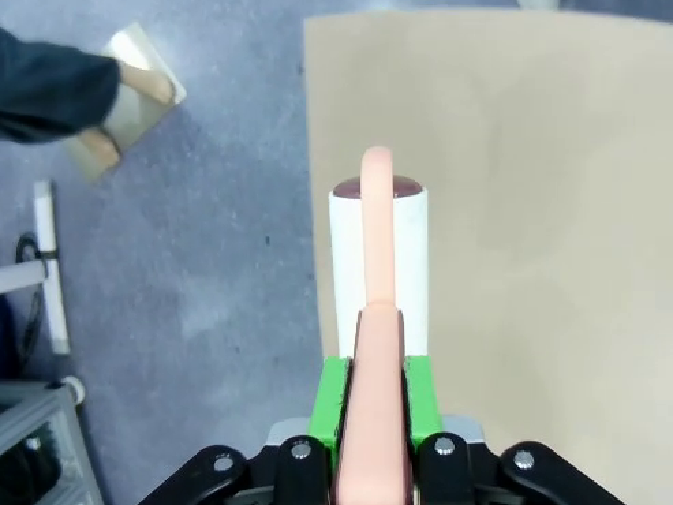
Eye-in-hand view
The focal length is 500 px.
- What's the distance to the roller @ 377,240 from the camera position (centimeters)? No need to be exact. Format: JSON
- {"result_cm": 18}
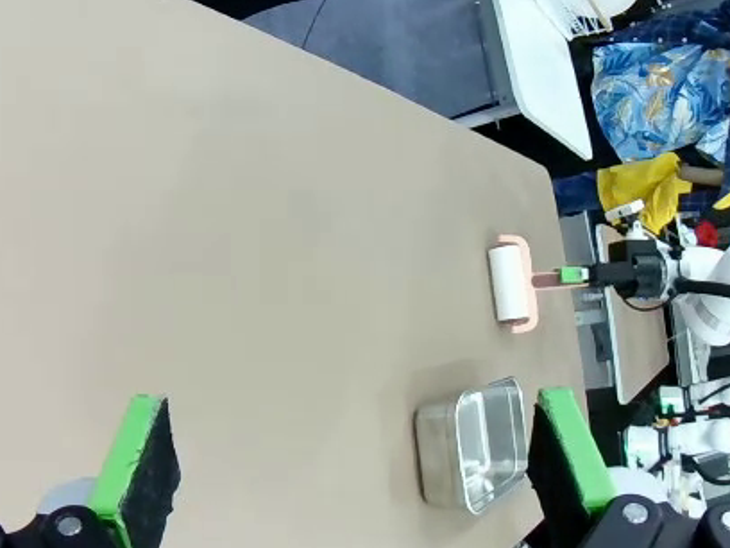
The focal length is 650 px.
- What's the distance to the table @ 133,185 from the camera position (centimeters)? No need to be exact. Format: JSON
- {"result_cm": 41}
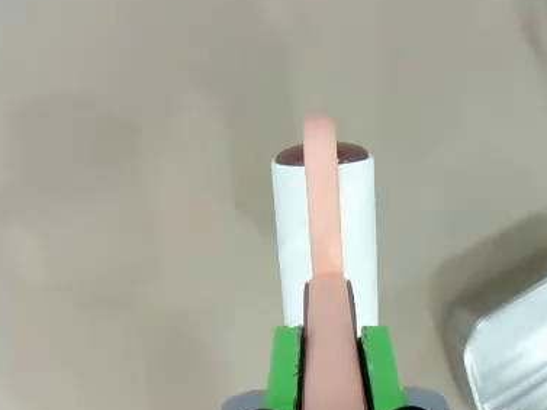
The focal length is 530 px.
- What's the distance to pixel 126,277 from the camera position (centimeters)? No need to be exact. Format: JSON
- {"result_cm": 35}
